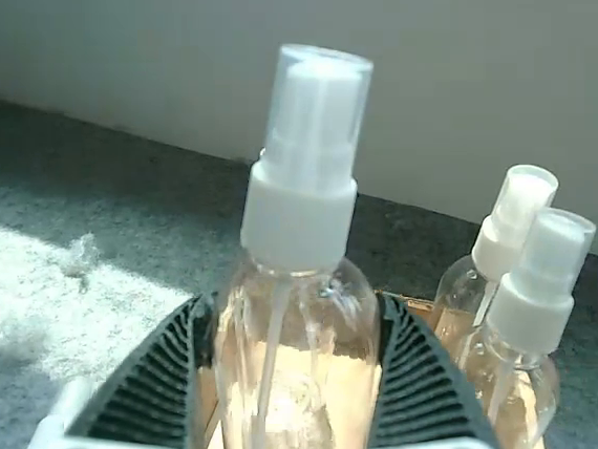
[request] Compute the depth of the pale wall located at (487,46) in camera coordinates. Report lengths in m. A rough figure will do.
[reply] It's roughly 0.30 m from the lens.
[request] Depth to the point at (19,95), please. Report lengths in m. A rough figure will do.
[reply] Estimated at 0.49 m.
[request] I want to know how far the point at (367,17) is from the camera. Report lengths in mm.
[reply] 319 mm from the camera.
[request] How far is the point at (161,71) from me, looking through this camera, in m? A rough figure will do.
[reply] Roughly 0.40 m from the viewpoint.
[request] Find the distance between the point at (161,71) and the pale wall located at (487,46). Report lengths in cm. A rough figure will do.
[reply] I get 26 cm.
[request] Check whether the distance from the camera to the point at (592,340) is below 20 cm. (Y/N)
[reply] N
